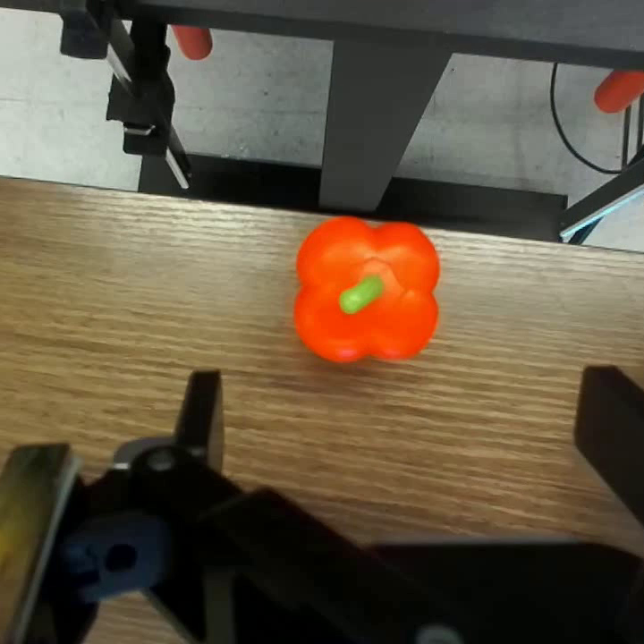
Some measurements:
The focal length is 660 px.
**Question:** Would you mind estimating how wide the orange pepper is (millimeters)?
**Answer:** 40 millimetres

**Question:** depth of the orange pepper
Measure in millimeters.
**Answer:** 191 millimetres

